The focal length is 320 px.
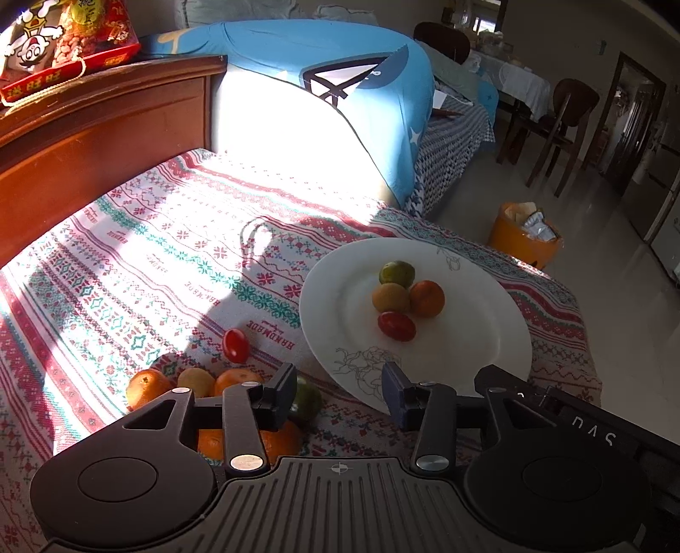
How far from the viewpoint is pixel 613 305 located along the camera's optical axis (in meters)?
1.012

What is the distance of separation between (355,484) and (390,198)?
384mm

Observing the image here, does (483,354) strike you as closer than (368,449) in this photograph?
No

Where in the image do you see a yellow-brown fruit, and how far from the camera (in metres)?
[389,297], 0.251 metres

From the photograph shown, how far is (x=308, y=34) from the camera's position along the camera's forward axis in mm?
295

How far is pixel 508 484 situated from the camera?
0.049 m

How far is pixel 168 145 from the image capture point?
0.371 metres

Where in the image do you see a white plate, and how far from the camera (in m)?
(474,340), 0.252 m

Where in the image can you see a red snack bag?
[62,39]

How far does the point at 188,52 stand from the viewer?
36.2cm

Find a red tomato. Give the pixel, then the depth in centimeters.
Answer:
[396,326], 23.6 centimeters

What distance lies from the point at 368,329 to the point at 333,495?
0.197 metres

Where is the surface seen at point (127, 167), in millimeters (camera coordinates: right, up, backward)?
(-281, 167, -324)

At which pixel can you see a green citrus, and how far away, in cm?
(396, 271), 26.7 cm

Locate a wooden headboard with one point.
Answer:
(98,141)

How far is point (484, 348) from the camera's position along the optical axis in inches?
9.70

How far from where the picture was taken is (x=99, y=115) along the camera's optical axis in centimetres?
24.3

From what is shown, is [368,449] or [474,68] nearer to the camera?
[368,449]

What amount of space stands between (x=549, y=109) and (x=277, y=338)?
2.477 m

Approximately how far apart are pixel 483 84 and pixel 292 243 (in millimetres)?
1807

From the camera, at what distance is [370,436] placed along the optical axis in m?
0.182

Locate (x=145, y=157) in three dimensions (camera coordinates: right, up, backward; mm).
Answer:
(-267, 187, -346)

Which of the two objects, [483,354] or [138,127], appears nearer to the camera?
[483,354]
